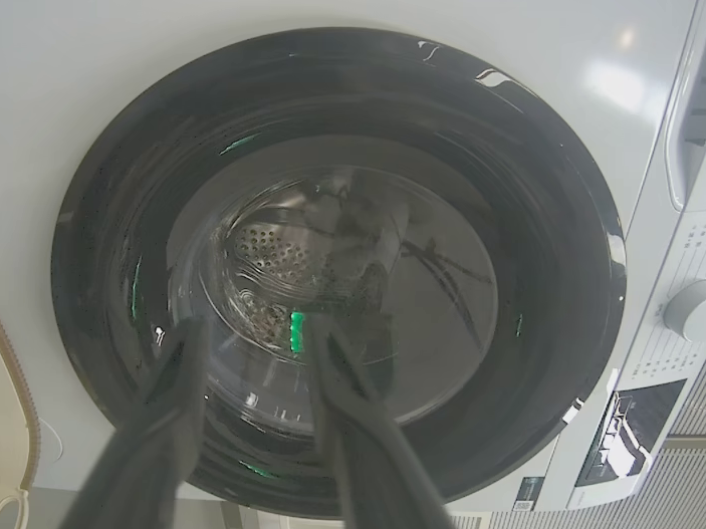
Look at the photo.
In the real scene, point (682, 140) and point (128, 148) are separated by 37 centimetres, point to point.
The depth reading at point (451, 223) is 42 centimetres.
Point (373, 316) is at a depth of 50 centimetres.
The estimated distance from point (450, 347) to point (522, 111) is 24 centimetres.
